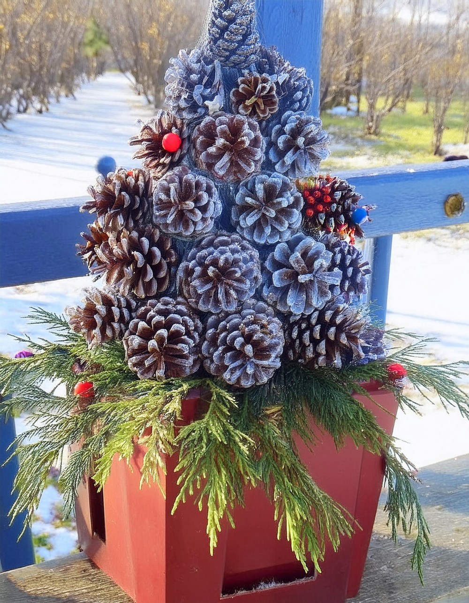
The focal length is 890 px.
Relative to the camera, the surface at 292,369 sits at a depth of 0.667 metres.
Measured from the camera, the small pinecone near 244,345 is 0.624 metres away.
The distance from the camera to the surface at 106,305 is 0.652 metres.
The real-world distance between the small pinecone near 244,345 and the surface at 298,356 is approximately 0.061 metres.
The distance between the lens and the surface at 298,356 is 0.668 metres.
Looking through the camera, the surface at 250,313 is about 0.639 metres away.
